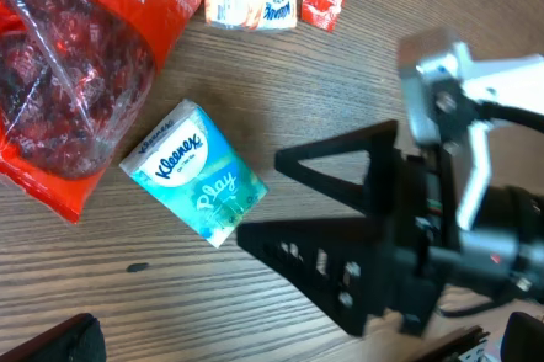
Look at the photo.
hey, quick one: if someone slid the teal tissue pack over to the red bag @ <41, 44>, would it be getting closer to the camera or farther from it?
closer

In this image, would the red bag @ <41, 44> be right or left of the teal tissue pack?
left

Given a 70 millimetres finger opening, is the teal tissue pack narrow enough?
yes

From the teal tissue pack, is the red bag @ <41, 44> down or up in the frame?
up

